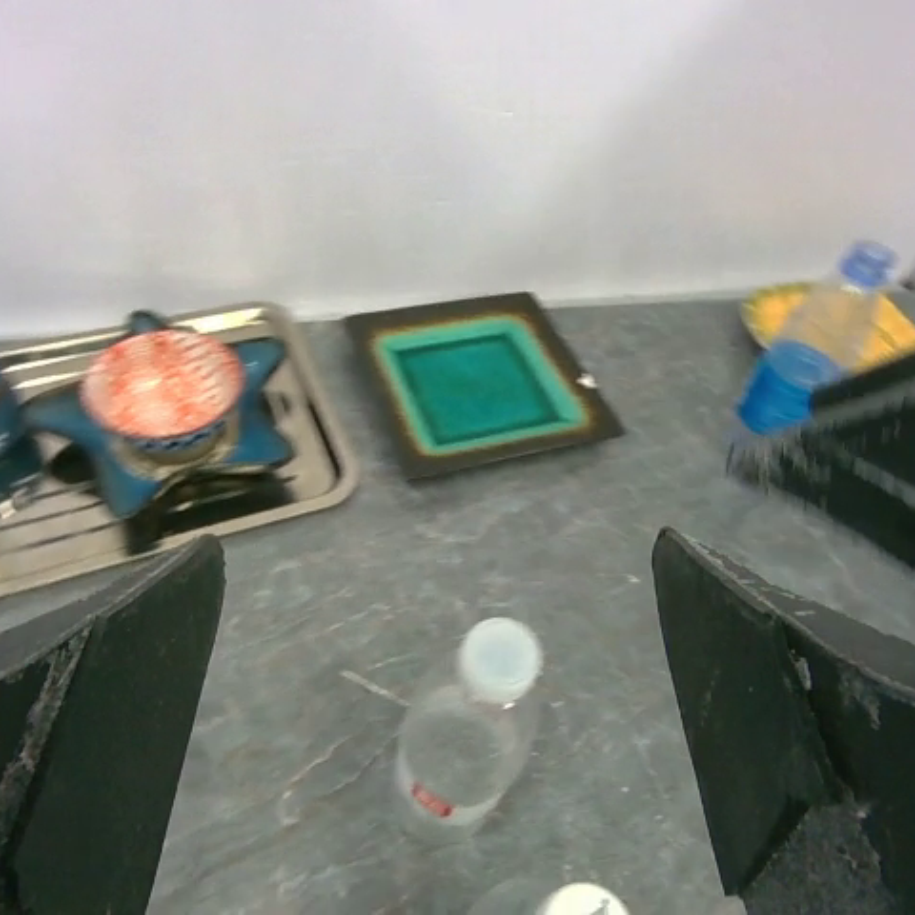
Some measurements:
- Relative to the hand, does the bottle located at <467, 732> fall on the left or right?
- My answer: right.
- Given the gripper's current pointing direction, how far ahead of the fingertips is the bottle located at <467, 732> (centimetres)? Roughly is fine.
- About 4 cm along the axis.
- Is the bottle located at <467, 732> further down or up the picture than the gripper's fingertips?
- The bottle located at <467, 732> is further down in the picture.
